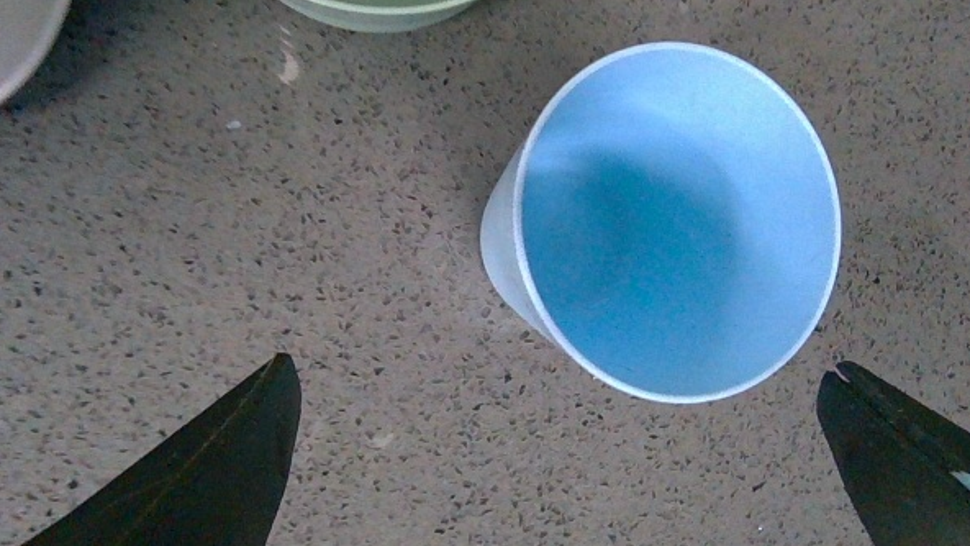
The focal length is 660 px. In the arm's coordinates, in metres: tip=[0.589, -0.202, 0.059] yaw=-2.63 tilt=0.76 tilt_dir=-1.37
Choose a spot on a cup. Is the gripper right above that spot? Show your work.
Cup: at (723, 274)
Where the gripper would land: (417, 375)
Gap right in the image ~ 0.067 m
Gap up in the image ~ 0.028 m
Image right, in the arm's axes = (cos(yaw), sin(yaw)) = (cos(-2.63), sin(-2.63)) = (-0.872, -0.490)
Image up, in the arm's axes = (-sin(yaw), cos(yaw)) = (0.490, -0.872)
Move = gap right * image right + gap up * image up = 0.067 * (-0.872, -0.490) + 0.028 * (0.490, -0.872) = (-0.045, -0.057) m
Goal = tip + move = (0.589, -0.202) + (-0.045, -0.057) = (0.544, -0.259) m
Length of the move = sqrt((-0.045)**2 + (-0.057)**2) = 0.073 m
Lined up (within 0.02 m)? 0.073 >= 0.02, so no
